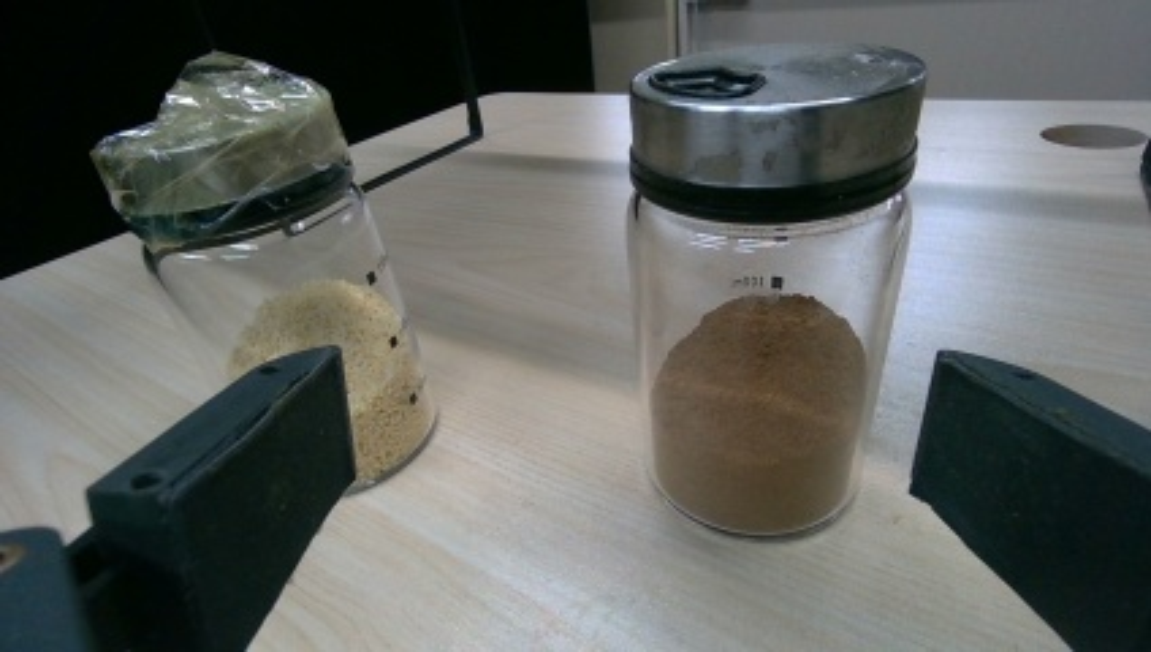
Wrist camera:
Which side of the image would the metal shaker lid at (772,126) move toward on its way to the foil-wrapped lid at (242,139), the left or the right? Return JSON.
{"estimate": "left"}
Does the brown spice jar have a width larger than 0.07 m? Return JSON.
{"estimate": false}
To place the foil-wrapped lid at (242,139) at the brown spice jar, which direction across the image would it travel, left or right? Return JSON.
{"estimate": "right"}
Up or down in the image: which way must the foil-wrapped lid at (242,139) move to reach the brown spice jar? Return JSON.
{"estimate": "down"}
